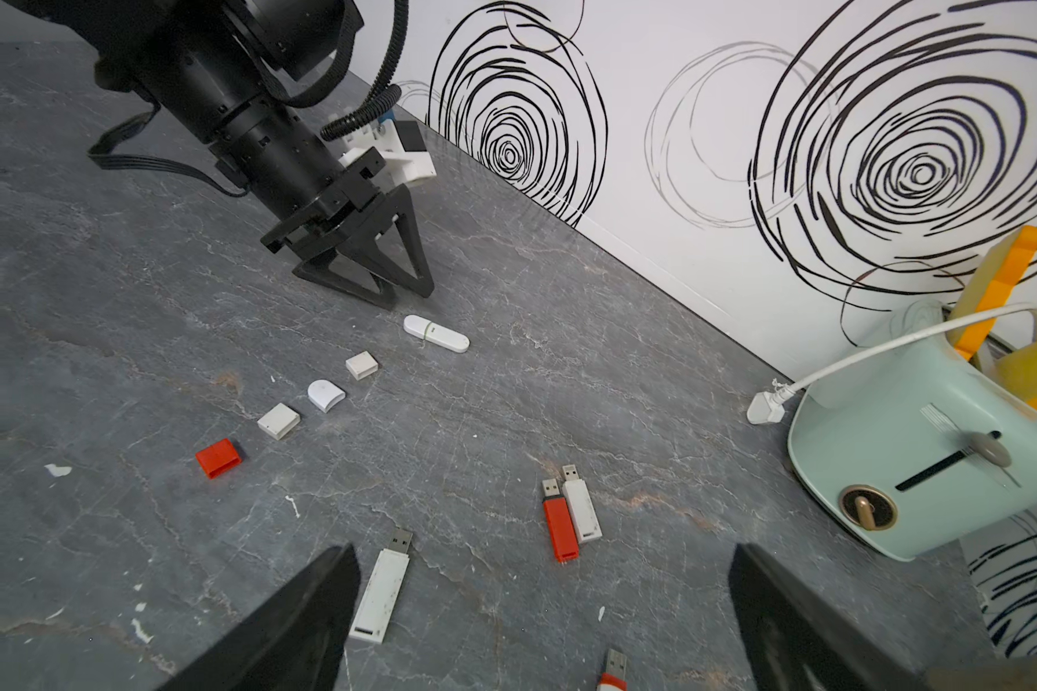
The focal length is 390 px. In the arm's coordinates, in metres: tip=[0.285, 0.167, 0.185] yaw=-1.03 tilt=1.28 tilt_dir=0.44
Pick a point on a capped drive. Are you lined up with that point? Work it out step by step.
Capped drive: at (436, 333)
Spot straight below the gripper: (446, 676)
Offset right in the picture ≈ -0.053 m
Offset up in the picture ≈ 0.222 m
Picture right, in the arm's axes = (cos(yaw), sin(yaw)) = (cos(-1.03), sin(-1.03)) = (0.515, -0.857)
Picture up, in the arm's axes = (-sin(yaw), cos(yaw)) = (0.857, 0.515)
Move = offset right × picture right + offset up × picture up = -0.053 × (0.515, -0.857) + 0.222 × (0.857, 0.515) = (0.163, 0.160) m
Goal = tip + move = (0.285, 0.167) + (0.163, 0.160) = (0.448, 0.327) m
Distance to move = √(0.163² + 0.160²) = 0.228 m
Lined up (within 0.02 m)? 0.228 ≥ 0.02, so no
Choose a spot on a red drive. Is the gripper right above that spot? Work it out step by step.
Red drive: at (560, 529)
Spot straight below the gripper: (446, 676)
Offset right in the picture ≈ 0.065 m
Offset up in the picture ≈ 0.079 m
Picture right, in the arm's axes = (cos(yaw), sin(yaw)) = (cos(-1.03), sin(-1.03)) = (0.515, -0.857)
Picture up, in the arm's axes = (-sin(yaw), cos(yaw)) = (0.857, 0.515)
Move = offset right × picture right + offset up × picture up = 0.065 × (0.515, -0.857) + 0.079 × (0.857, 0.515) = (0.101, -0.015) m
Goal = tip + move = (0.285, 0.167) + (0.101, -0.015) = (0.386, 0.152) m
Distance to move = √(0.101² + (-0.015)²) = 0.102 m
Lined up (within 0.02 m)? 0.102 ≥ 0.02, so no
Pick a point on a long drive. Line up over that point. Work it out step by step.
Long drive: at (382, 588)
Spot straight below the gripper: (446, 676)
Offset right in the picture ≈ -0.044 m
Offset up in the picture ≈ 0.033 m
Picture right, in the arm's axes = (cos(yaw), sin(yaw)) = (cos(-1.03), sin(-1.03)) = (0.515, -0.857)
Picture up, in the arm's axes = (-sin(yaw), cos(yaw)) = (0.857, 0.515)
Move = offset right × picture right + offset up × picture up = -0.044 × (0.515, -0.857) + 0.033 × (0.857, 0.515) = (0.006, 0.055) m
Goal = tip + move = (0.285, 0.167) + (0.006, 0.055) = (0.291, 0.222) m
Distance to move = √(0.006² + 0.055²) = 0.055 m
Lined up before moving (within 0.02 m)? 0.055 ≥ 0.02, so no
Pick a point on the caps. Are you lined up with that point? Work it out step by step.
Caps: at (326, 396)
Spot straight below the gripper: (446, 676)
Offset right in the picture ≈ -0.115 m
Offset up in the picture ≈ 0.140 m
Picture right, in the arm's axes = (cos(yaw), sin(yaw)) = (cos(-1.03), sin(-1.03)) = (0.515, -0.857)
Picture up, in the arm's axes = (-sin(yaw), cos(yaw)) = (0.857, 0.515)
Move = offset right × picture right + offset up × picture up = -0.115 × (0.515, -0.857) + 0.140 × (0.857, 0.515) = (0.061, 0.171) m
Goal = tip + move = (0.285, 0.167) + (0.061, 0.171) = (0.346, 0.338) m
Distance to move = √(0.061² + 0.171²) = 0.182 m
Lined up (within 0.02 m)? 0.182 ≥ 0.02, so no
